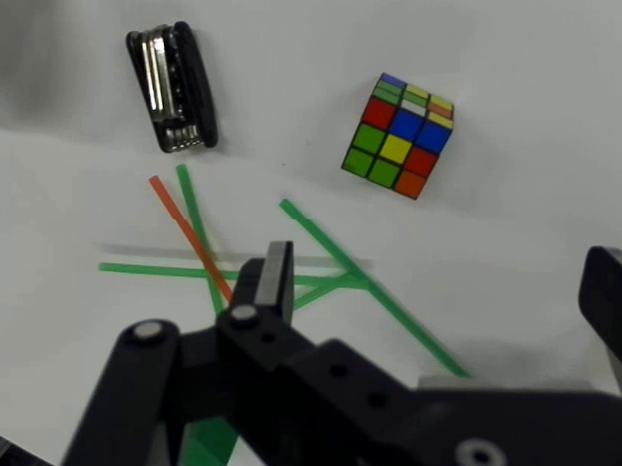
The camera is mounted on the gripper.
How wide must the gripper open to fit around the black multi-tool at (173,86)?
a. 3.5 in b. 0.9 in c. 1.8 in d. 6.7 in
c
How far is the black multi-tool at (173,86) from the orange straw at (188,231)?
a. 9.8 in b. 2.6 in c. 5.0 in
c
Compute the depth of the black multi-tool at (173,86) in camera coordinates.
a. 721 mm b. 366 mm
b
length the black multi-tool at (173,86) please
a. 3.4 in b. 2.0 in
a
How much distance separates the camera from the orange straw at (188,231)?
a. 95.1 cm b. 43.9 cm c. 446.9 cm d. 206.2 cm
b
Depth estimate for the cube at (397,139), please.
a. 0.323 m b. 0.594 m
a
